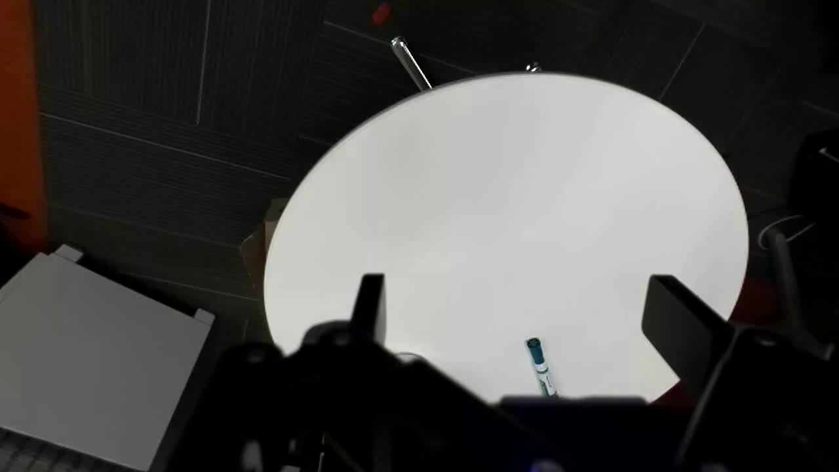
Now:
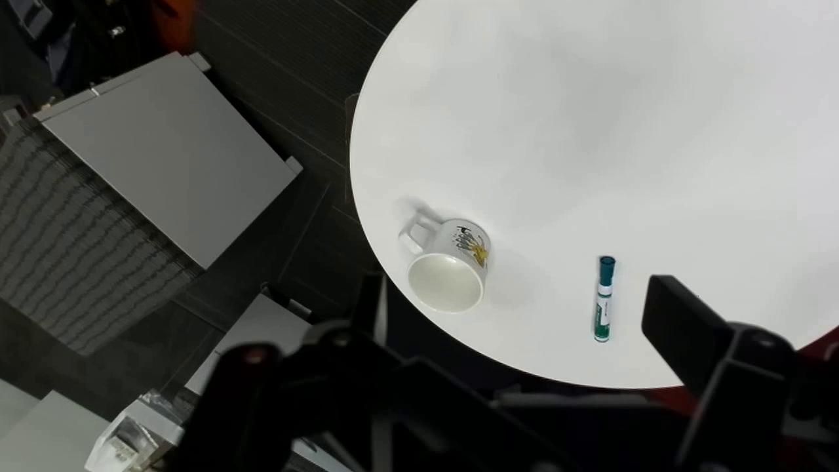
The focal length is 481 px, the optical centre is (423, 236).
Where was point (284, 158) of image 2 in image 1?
[192, 314]
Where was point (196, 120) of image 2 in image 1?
[85, 316]
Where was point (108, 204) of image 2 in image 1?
[13, 452]
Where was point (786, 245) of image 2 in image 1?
hidden
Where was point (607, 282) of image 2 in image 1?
[540, 360]
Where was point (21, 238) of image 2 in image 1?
out of view
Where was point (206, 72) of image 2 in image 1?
[79, 261]
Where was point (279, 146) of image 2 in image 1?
[182, 303]
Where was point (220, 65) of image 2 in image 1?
[94, 248]
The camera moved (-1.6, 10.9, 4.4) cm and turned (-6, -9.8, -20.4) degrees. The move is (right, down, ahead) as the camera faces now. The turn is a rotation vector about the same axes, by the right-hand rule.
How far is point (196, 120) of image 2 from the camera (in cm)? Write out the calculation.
In image 1: (85, 316)
Lens distortion: small
Without the rotation = (85, 316) rotated by (6, 9.8, 20.4) degrees = (197, 164)
Disparity in y = 164 - 120 = 44 px
Pixels from centre = 164 - 236 = -72 px
Depth = (focal length × move down - pixels from centre × move ahead) / disparity = (481 × 10.9 - (-72) × 4.4) / 44 = (5242.9 - (-316.8)) / 44 = 5559.7 / 44 = 126.4 cm
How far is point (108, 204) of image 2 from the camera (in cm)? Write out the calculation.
In image 1: (13, 452)
Lens distortion: small
Without the rotation = (13, 452) rotated by (6, 9.8, 20.4) degrees = (112, 254)
Disparity in y = 254 - 204 = 50 px
Pixels from centre = 254 - 236 = 18 px
Depth = (focal length × move down - pixels from centre × move ahead) / disparity = (481 × 10.9 - 18 × 4.4) / 50 = (5242.9 - 79.2) / 50 = 5163.7 / 50 = 103.3 cm
